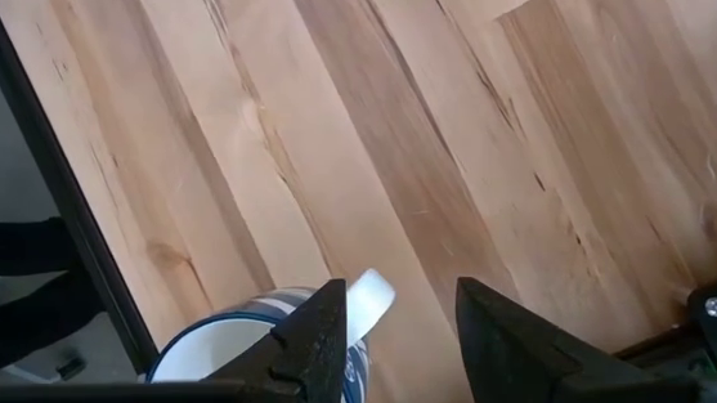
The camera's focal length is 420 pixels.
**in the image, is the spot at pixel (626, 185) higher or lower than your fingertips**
higher

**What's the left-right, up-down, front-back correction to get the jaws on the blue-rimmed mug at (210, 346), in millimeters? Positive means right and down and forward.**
-76, +53, +50

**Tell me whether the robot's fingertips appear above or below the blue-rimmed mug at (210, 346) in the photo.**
above

